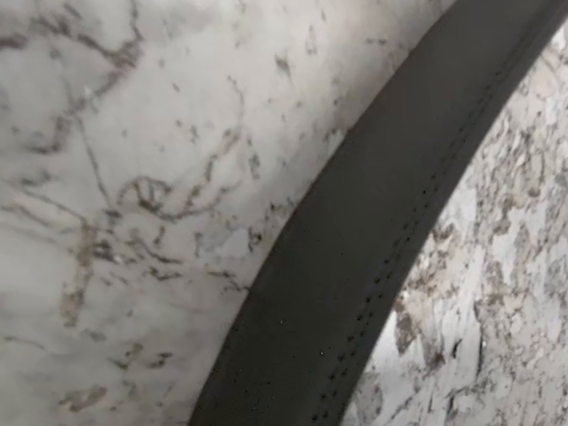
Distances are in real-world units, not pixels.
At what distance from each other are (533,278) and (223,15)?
5.74 inches

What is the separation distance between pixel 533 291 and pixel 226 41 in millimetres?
146

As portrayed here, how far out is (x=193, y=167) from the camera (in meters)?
0.114

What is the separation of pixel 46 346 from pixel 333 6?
0.085m

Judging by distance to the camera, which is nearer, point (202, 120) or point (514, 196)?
point (202, 120)

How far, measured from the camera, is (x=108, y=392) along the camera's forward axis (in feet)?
0.348

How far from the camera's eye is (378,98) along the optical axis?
0.462ft

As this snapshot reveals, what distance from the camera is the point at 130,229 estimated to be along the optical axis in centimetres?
10.6

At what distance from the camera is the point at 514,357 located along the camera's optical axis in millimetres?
205

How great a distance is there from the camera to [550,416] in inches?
9.14

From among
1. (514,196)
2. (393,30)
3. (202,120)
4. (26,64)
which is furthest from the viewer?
(514,196)

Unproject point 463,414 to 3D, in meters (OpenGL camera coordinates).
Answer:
(0.060, -0.063, -0.187)

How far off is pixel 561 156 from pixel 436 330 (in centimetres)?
7.9

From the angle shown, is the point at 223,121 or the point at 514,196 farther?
the point at 514,196

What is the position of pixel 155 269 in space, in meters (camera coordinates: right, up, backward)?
(-0.023, -0.010, -0.110)

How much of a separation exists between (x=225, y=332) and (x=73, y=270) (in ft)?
0.113

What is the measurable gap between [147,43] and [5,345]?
0.169 feet

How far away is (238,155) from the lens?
0.119 metres

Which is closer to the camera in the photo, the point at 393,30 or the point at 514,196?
the point at 393,30

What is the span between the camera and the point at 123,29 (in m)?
0.103

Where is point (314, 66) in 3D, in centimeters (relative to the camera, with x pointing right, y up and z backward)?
(0.7, 2.7, -13.0)

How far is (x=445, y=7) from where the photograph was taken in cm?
15.5

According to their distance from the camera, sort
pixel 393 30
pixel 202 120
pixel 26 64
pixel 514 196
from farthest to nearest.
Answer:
pixel 514 196 > pixel 393 30 > pixel 202 120 > pixel 26 64
